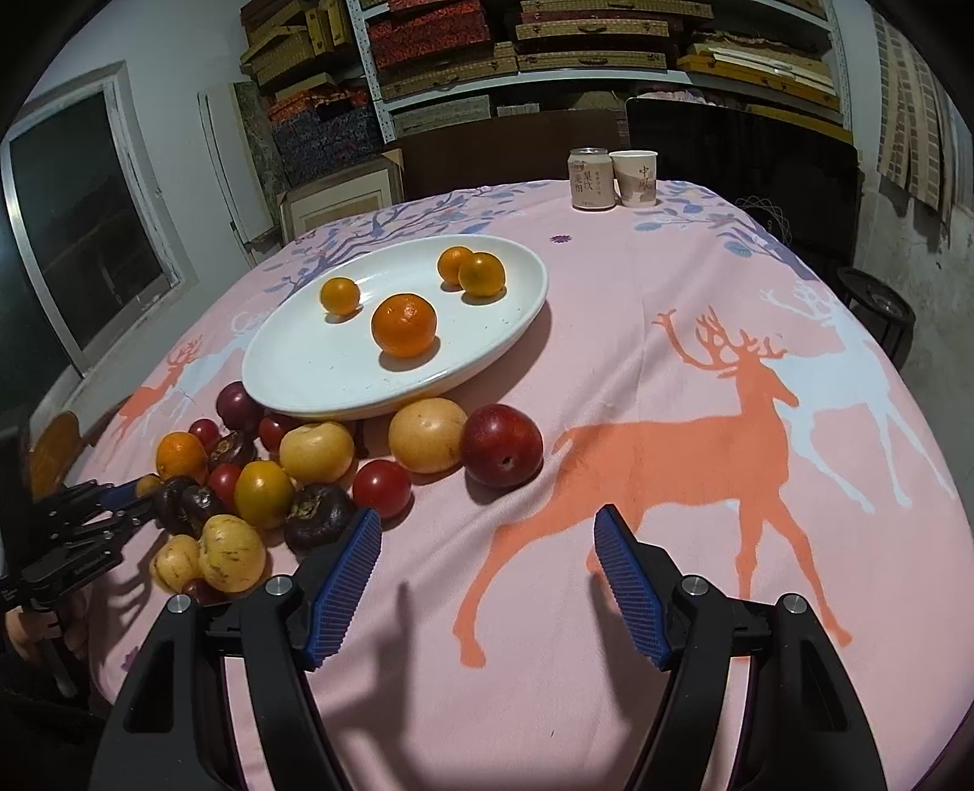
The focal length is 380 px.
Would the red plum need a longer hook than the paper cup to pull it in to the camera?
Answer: no
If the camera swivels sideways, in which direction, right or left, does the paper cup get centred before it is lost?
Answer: right
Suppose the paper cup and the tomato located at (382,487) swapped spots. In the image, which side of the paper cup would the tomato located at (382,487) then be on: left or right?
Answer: right
